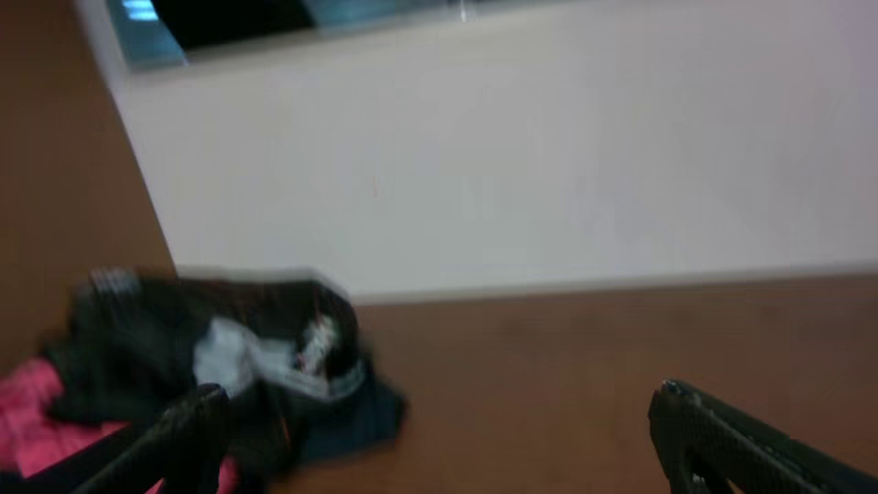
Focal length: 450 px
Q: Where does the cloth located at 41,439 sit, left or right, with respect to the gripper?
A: Left, judging by the image.
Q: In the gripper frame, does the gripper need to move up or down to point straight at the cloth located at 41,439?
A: The gripper should go down.
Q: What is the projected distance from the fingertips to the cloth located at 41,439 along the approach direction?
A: About 137 mm, forward only.
